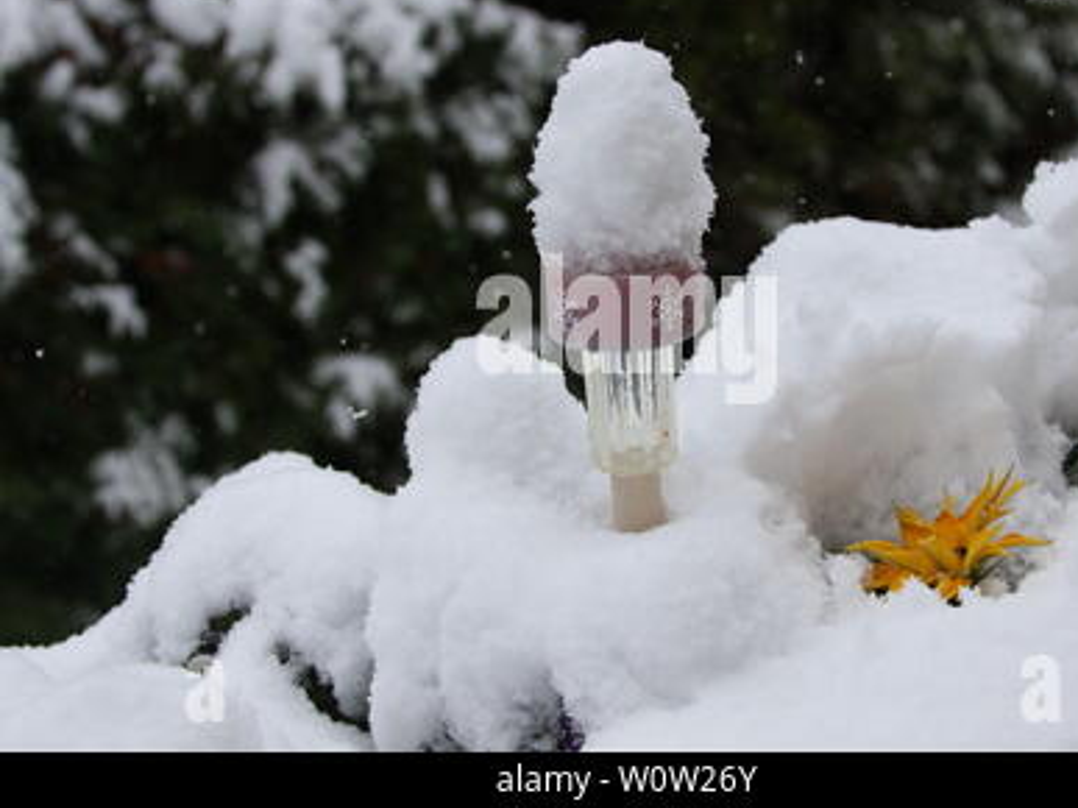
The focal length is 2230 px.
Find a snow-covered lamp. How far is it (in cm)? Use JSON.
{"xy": [622, 254], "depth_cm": 80.9}
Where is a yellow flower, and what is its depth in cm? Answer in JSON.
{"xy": [948, 541], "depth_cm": 86.4}
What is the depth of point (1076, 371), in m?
0.971
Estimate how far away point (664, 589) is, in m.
0.807
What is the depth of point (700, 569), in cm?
81.3
